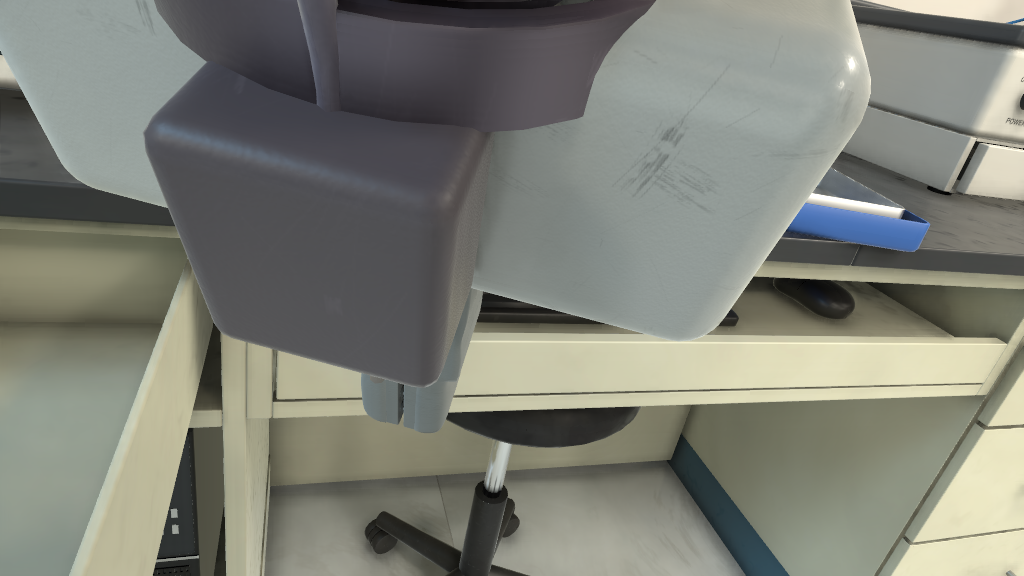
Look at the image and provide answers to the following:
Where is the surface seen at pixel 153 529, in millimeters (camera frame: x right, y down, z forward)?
(-201, 136, 352)

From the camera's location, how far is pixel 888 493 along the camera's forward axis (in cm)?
93.9

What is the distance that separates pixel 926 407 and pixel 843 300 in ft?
0.81

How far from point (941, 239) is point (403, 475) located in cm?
100.2

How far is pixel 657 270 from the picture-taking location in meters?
0.09

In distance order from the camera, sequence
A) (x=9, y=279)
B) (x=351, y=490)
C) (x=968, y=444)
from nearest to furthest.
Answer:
(x=9, y=279) < (x=968, y=444) < (x=351, y=490)

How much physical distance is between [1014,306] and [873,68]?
42.9 centimetres

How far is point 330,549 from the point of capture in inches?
43.69

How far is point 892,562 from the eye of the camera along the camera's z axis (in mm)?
933

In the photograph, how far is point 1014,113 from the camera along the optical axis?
0.84 m

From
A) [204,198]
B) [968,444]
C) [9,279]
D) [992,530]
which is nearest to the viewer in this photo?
[204,198]

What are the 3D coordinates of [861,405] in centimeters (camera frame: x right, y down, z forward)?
(55.1, 18.5, 98.8)

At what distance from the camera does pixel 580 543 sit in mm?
1226

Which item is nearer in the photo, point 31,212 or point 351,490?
point 31,212

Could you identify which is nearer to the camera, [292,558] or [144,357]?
[144,357]

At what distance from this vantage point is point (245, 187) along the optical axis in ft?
0.20

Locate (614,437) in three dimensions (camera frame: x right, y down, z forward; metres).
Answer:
(0.227, 0.330, 1.385)

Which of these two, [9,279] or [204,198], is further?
[9,279]

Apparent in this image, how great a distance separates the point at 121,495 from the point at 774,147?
12.36 inches

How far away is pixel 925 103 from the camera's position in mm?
899

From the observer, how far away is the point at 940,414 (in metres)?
0.87

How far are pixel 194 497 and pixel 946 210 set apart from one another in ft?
3.17

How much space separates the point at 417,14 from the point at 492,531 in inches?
37.74
